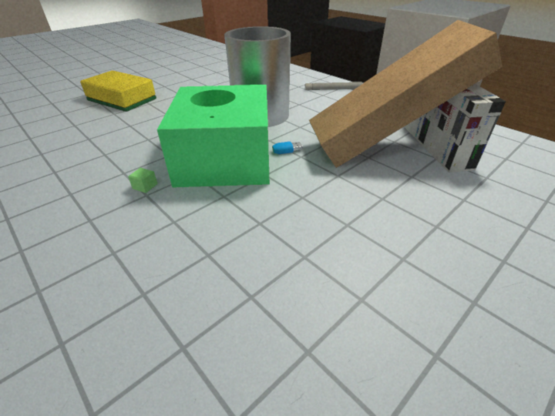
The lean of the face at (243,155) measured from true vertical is 0 deg.
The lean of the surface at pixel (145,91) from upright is 0 deg.
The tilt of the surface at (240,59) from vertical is 0 deg.
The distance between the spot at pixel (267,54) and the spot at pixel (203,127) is 6 in.
